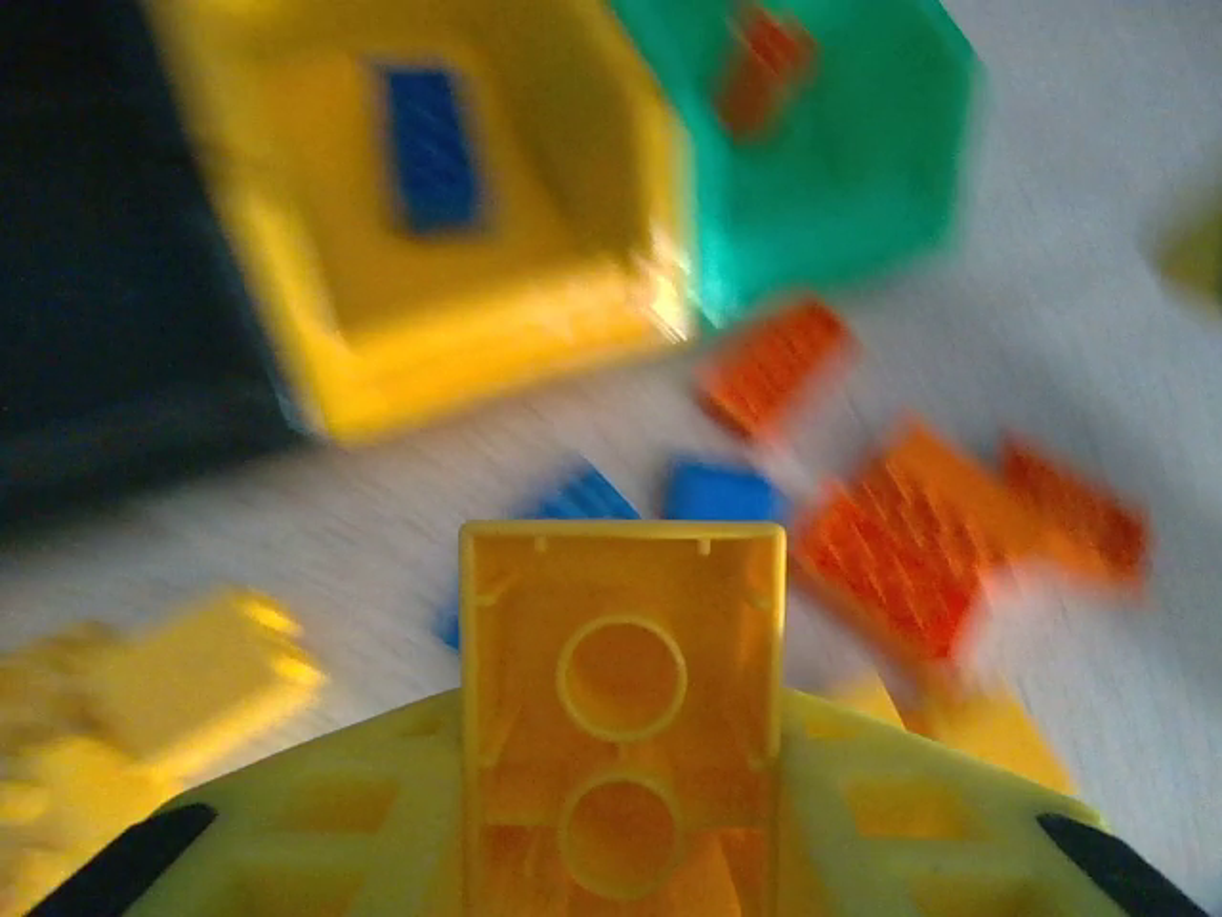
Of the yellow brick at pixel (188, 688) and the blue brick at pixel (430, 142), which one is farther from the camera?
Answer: The blue brick is the farther one.
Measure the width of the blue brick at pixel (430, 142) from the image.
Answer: About 1.1 inches, judging by the image.
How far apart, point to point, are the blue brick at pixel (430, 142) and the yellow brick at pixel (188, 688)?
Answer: My estimate is 7.4 inches.
